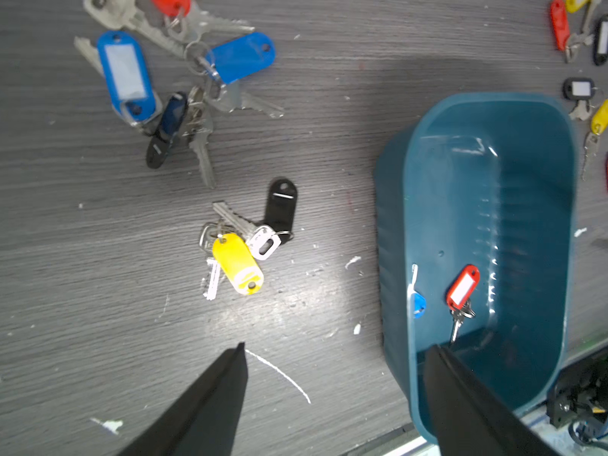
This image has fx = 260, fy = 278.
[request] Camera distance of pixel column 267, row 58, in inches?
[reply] 7.0 inches
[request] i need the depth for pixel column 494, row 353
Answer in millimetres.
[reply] 250 millimetres
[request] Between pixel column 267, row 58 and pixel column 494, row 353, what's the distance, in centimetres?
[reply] 33.2 centimetres
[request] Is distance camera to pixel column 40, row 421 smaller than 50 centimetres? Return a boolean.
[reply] true
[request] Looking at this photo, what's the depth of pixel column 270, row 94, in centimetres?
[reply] 18.7 centimetres
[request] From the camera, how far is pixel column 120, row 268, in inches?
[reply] 7.2 inches
